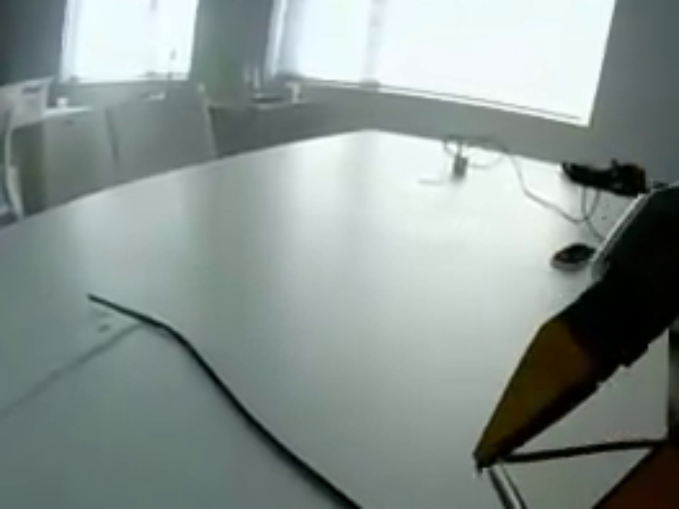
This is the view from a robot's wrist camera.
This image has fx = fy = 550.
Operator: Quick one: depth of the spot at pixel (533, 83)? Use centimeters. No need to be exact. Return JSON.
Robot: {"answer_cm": 227}
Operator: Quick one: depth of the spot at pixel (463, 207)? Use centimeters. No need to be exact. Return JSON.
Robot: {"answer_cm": 115}
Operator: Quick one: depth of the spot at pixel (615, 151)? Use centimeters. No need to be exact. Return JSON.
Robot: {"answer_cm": 205}
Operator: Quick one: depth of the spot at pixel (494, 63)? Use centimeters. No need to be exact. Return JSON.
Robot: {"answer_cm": 235}
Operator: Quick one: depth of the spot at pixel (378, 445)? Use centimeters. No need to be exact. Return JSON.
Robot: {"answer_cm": 43}
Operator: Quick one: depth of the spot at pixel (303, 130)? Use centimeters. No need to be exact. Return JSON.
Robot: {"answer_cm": 284}
